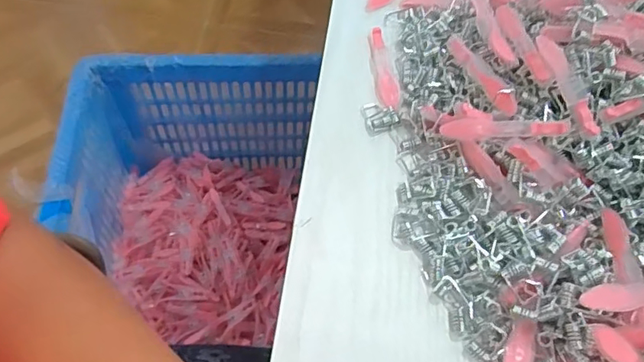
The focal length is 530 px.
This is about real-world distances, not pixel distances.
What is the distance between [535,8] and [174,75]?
0.62 metres

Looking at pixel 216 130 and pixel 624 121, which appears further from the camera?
pixel 216 130

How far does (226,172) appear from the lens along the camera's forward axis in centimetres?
105.7

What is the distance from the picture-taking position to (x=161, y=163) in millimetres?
1033

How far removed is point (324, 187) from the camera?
0.35m

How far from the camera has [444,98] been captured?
0.38 metres

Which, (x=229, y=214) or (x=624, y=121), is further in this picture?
(x=229, y=214)

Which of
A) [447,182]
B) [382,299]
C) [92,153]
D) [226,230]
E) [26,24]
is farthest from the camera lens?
[26,24]

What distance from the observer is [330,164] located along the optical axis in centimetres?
36.5

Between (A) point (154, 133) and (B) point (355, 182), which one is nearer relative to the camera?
(B) point (355, 182)

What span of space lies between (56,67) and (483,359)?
1383mm

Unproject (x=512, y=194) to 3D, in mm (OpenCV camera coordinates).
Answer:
(123, 9, 339)

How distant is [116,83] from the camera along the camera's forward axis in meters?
0.86

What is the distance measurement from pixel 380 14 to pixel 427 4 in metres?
0.05

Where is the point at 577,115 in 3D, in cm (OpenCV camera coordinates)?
(16.7, -4.3, 34.4)

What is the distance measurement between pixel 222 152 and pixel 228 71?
0.25 m

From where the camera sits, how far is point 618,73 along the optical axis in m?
0.36

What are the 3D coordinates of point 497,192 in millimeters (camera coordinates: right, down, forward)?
(115, 7, 343)

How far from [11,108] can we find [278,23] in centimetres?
73.5

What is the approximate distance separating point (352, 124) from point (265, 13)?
1.22 m

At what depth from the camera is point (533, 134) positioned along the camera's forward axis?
34.1cm

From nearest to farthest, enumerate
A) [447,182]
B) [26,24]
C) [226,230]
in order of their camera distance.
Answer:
[447,182]
[226,230]
[26,24]

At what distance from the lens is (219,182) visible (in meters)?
1.04
